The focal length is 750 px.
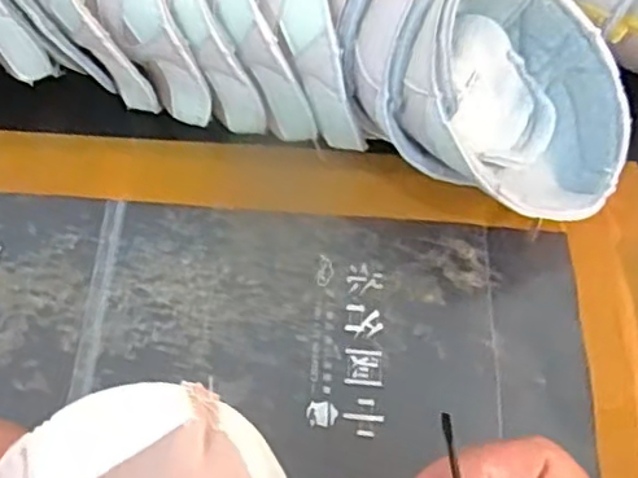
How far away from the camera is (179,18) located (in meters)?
0.350

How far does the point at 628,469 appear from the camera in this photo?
1.113 feet

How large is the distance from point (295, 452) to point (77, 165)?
20.1 cm

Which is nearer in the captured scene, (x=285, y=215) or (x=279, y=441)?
(x=279, y=441)

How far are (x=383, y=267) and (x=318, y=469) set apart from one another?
4.11 inches

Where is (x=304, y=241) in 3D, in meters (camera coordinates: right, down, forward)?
(-0.009, 0.002, 0.383)

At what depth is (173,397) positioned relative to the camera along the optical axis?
0.227 metres

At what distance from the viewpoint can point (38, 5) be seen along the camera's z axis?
0.354 m

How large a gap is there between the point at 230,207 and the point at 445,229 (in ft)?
0.361

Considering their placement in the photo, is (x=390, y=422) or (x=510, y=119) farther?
(x=510, y=119)

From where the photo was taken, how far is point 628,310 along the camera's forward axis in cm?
38.0

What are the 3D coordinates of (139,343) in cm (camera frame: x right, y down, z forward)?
(-8.5, 5.0, 34.8)

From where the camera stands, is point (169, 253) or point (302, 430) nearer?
point (302, 430)

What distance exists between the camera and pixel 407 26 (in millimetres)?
335

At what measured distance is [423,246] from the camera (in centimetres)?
38.7

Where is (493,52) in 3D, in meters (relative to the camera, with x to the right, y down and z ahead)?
(0.082, -0.090, 0.382)

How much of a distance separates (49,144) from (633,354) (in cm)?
32.1

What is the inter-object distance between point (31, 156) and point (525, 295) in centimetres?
27.5

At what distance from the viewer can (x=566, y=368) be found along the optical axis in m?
0.362

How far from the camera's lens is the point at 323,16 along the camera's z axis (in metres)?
0.344

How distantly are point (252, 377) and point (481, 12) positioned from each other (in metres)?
0.207
